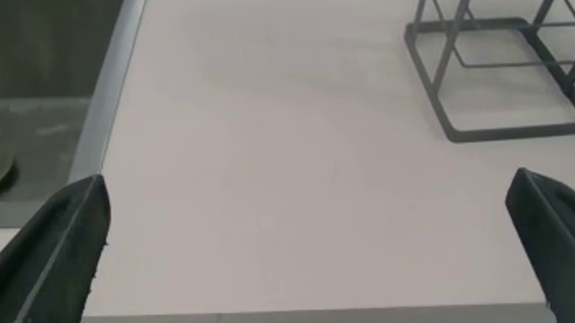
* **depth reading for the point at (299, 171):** 0.412 metres
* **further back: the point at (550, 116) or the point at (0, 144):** The point at (0, 144)
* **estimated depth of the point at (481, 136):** 0.442 metres
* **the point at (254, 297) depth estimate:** 0.332 metres
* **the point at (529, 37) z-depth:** 0.550 metres
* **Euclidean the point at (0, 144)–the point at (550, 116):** 0.627 metres
